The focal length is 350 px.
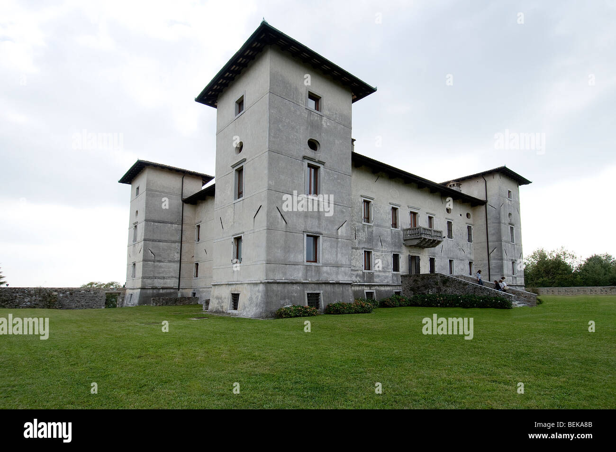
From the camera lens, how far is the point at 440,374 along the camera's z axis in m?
6.74

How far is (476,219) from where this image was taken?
38.9 meters

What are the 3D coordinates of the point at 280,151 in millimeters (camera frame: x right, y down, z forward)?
(-1518, -4172, 19547)

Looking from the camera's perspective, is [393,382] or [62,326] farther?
[62,326]

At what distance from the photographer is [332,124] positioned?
22.5 m

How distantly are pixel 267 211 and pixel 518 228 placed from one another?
3382cm

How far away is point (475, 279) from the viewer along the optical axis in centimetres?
3077

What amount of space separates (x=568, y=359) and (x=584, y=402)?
3047 mm

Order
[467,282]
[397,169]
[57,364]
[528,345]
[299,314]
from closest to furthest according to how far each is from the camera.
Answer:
[57,364], [528,345], [299,314], [467,282], [397,169]

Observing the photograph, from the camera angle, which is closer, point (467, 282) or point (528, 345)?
point (528, 345)

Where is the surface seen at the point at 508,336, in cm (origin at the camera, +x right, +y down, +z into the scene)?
(613, 337, 1072)

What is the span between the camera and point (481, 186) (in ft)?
129

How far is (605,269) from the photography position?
6412 cm

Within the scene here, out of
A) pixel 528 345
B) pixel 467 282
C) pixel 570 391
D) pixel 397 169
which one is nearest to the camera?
pixel 570 391

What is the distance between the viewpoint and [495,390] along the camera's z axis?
576cm

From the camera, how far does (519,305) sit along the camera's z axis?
23188 millimetres

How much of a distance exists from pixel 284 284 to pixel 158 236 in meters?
19.6

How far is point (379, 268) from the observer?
27828 millimetres

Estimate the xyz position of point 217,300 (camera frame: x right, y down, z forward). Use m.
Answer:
(-5.69, 4.69, 21.98)

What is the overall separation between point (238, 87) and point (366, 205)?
12.8 metres

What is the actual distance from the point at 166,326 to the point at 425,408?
1112cm

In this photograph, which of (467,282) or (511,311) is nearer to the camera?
(511,311)

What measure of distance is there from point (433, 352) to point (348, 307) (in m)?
11.6
